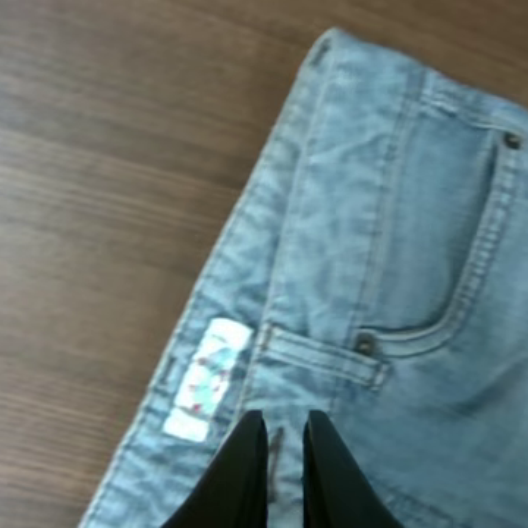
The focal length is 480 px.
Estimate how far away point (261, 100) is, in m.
0.203
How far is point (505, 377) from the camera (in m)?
0.225
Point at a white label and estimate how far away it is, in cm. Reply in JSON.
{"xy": [204, 385], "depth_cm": 19.3}
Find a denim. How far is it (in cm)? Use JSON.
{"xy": [481, 294], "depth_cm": 22.1}
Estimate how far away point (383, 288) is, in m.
0.208
